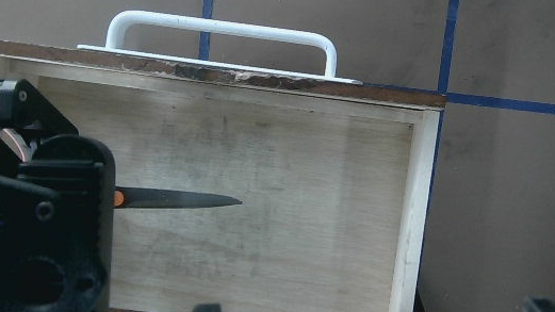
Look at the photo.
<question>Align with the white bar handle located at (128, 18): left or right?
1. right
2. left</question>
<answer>2.</answer>
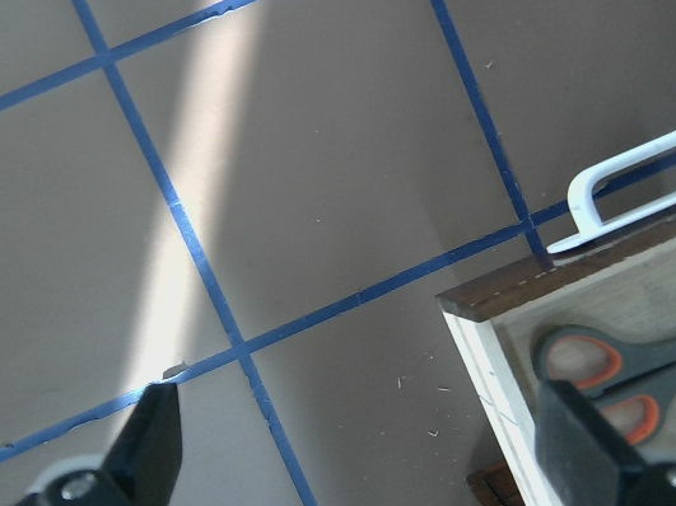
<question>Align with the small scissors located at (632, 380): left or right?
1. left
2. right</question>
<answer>2.</answer>
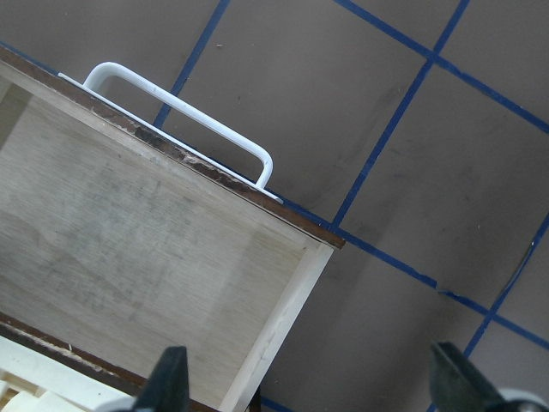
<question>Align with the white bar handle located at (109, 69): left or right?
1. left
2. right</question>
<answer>1.</answer>
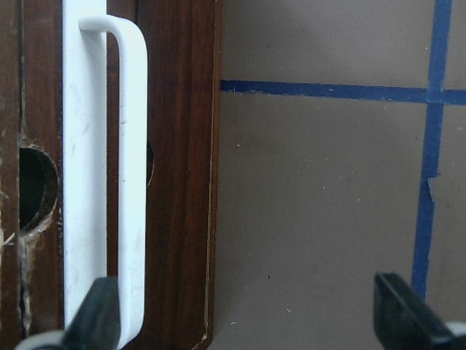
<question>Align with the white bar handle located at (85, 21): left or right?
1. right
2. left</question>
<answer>2.</answer>
